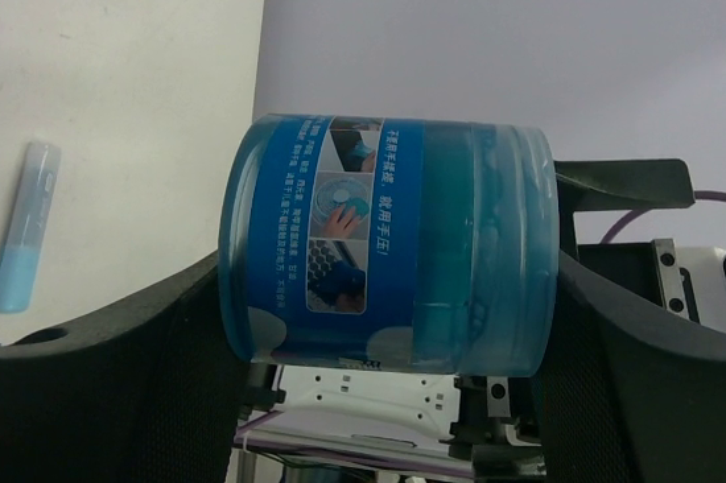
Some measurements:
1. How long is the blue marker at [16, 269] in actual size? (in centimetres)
around 11.9 cm
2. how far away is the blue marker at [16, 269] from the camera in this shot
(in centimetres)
About 34.8 cm from the camera.
